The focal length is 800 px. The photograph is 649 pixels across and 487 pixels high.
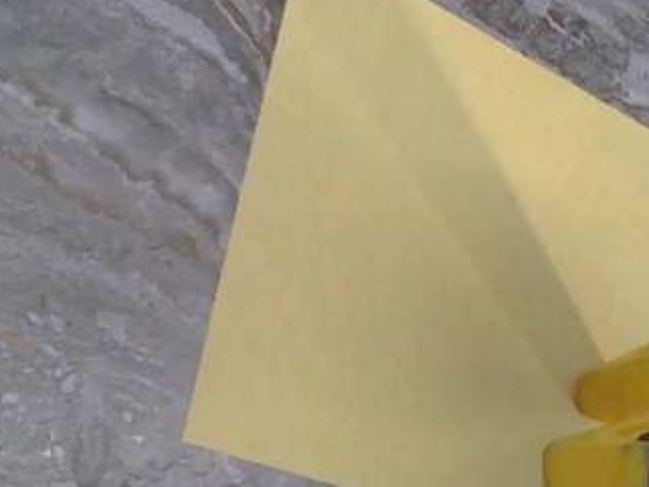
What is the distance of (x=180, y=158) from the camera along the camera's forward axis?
249mm

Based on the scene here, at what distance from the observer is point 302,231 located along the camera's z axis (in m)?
0.263

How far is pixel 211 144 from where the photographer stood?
0.839 ft

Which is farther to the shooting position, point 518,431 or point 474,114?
point 474,114

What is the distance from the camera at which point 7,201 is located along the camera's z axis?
0.710 ft

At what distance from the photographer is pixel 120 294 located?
0.734 ft

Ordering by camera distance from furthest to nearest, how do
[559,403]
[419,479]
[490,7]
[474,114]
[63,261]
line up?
[490,7] > [474,114] > [559,403] > [419,479] > [63,261]

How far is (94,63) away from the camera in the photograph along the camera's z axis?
245mm

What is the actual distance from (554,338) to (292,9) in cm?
15.6

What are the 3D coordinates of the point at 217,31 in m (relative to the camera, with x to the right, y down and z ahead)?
(-0.036, -0.071, 0.272)

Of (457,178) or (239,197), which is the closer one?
(239,197)

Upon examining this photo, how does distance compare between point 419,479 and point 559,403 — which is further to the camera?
point 559,403

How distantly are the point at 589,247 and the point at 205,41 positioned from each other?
0.174 metres

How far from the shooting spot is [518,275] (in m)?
0.305

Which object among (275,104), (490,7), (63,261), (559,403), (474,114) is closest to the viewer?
(63,261)

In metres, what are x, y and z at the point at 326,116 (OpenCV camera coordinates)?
(0.000, -0.044, 0.284)

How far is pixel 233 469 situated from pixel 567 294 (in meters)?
0.159

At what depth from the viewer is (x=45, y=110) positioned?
0.759 feet

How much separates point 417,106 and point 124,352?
0.496 ft

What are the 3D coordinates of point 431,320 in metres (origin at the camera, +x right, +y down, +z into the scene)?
(0.037, 0.027, 0.277)

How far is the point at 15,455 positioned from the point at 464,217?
0.180 m

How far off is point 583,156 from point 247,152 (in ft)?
0.520

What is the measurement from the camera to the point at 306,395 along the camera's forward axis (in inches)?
9.56
